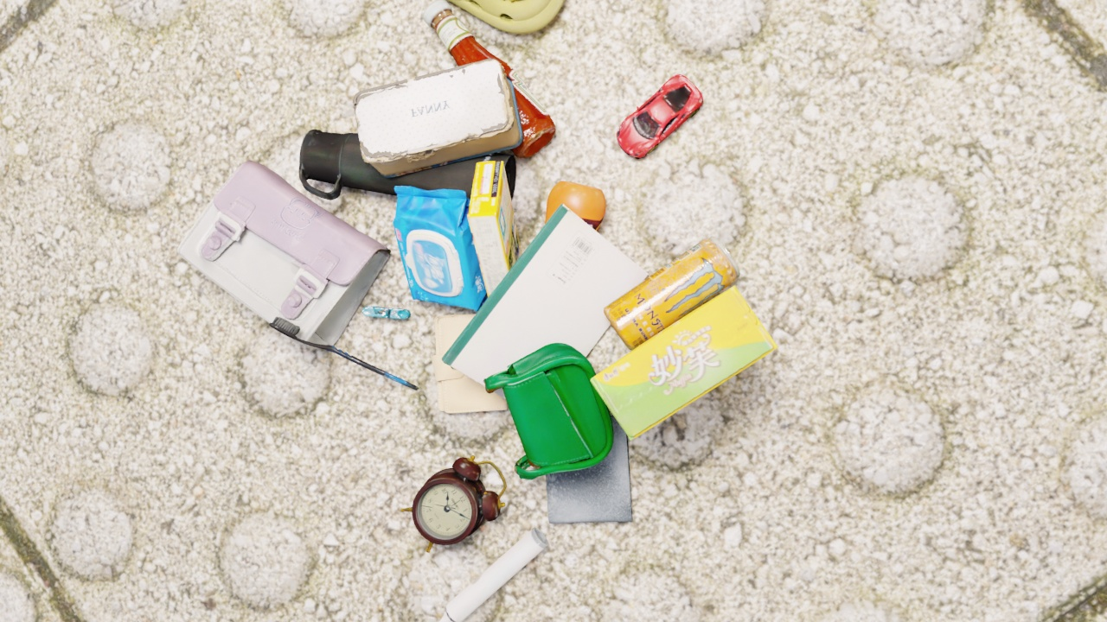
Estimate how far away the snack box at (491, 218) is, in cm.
85.1
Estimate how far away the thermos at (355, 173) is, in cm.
91.2
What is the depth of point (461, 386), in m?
0.912
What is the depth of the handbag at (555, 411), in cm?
85.4
